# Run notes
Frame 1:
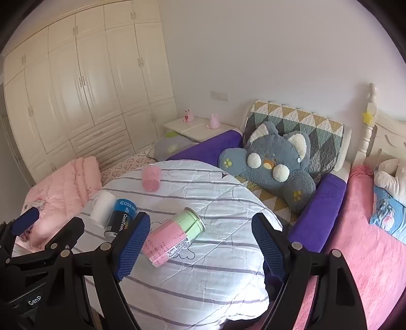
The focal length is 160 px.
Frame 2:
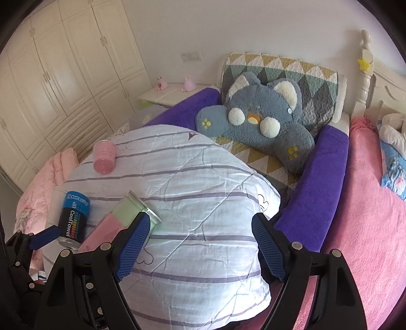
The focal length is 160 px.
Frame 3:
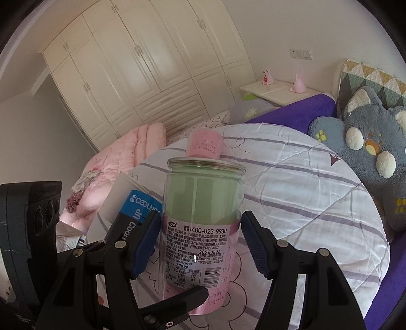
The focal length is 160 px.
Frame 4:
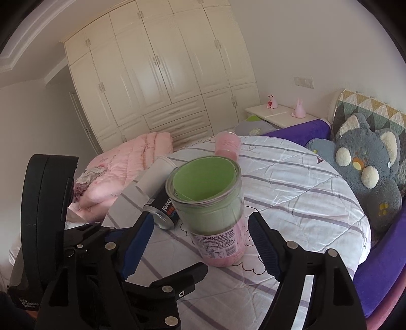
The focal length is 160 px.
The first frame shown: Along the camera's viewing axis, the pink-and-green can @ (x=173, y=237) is 26.8 centimetres out.
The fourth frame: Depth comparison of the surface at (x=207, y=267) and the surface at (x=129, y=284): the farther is the surface at (x=207, y=267).
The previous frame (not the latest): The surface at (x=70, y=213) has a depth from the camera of 74.6 centimetres.
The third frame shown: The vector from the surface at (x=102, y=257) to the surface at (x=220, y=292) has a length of 9.2 centimetres.
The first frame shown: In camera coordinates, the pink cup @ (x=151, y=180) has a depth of 44.2 centimetres.
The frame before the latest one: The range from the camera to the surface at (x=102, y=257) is 6.5 centimetres.
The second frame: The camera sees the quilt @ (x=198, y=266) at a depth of 17.5 centimetres.
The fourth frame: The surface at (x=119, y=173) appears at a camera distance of 93.5 centimetres.
